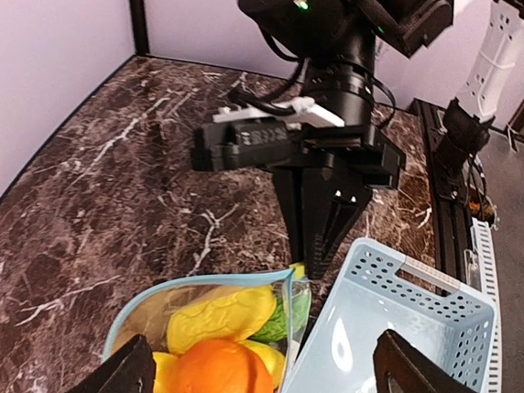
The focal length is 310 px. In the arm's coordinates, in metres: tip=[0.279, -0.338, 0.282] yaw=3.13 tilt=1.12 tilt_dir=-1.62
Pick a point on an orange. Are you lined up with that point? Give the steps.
Orange: pixel (217, 371)
Going straight down, the gripper lands at: (250, 381)
Error right in the image ≈ -0.022 m
Error up in the image ≈ 0.006 m
Image right, in the arm's axes = (cos(yaw), sin(yaw)) = (cos(3.13), sin(3.13)) = (-1.000, 0.012)
Image up, in the arm's axes = (-sin(yaw), cos(yaw)) = (-0.012, -1.000)
Move = error right × image right + error up × image up = -0.022 × (-1.000, 0.012) + 0.006 × (-0.012, -1.000) = (0.022, -0.006) m
New position = tip + move = (0.279, -0.338) + (0.022, -0.006) = (0.301, -0.344) m
Length of the move = √(0.022² + (-0.006)²) = 0.023 m
Lined up (within 0.02 m)? 0.023 ≥ 0.02, so no
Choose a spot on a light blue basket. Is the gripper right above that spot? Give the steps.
Light blue basket: pixel (450, 328)
Going straight down, the gripper lands at: (250, 381)
Error right in the image ≈ 0.276 m
Error up in the image ≈ 0.054 m
Image right, in the arm's axes = (cos(yaw), sin(yaw)) = (cos(3.13), sin(3.13)) = (-1.000, 0.012)
Image up, in the arm's axes = (-sin(yaw), cos(yaw)) = (-0.012, -1.000)
Move = error right × image right + error up × image up = 0.276 × (-1.000, 0.012) + 0.054 × (-0.012, -1.000) = (-0.277, -0.051) m
New position = tip + move = (0.279, -0.338) + (-0.277, -0.051) = (0.002, -0.389) m
Length of the move = √((-0.277)² + (-0.051)²) = 0.282 m
Lined up (within 0.02 m)? 0.282 ≥ 0.02, so no
